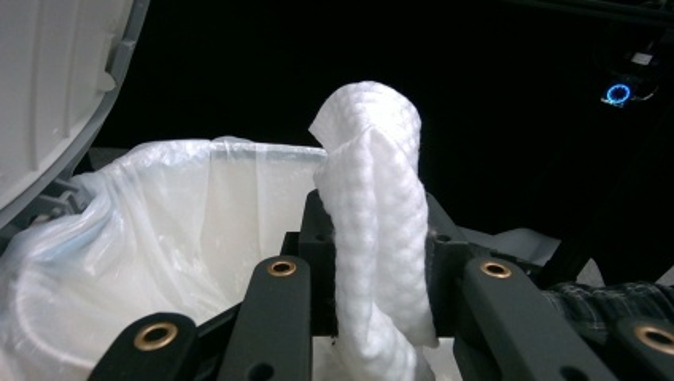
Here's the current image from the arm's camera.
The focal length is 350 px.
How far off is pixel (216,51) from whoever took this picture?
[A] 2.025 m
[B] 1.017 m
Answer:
B
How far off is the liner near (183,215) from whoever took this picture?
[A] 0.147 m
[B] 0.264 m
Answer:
B
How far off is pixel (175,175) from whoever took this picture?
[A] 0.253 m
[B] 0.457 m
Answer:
A
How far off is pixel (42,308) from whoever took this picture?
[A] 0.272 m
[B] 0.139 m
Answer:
B
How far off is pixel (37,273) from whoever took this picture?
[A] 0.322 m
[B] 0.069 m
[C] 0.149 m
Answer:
C
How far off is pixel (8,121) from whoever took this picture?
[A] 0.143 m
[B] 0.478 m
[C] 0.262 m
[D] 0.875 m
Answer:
A
